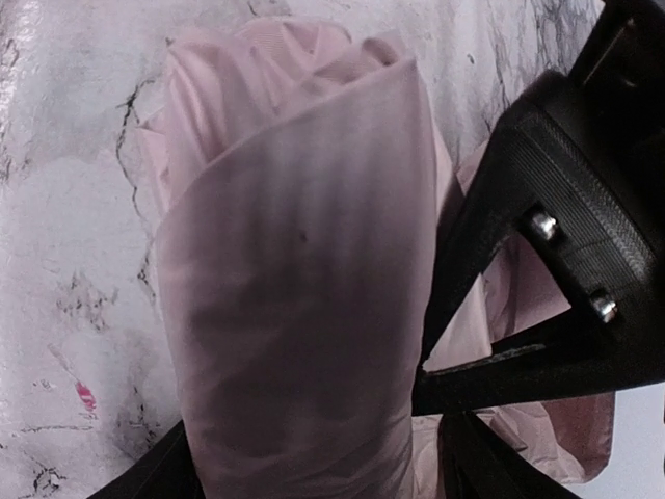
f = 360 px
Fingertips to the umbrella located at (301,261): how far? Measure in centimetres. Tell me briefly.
Measured at the fingertips, my distance to the umbrella located at (301,261) is 5.3 cm.
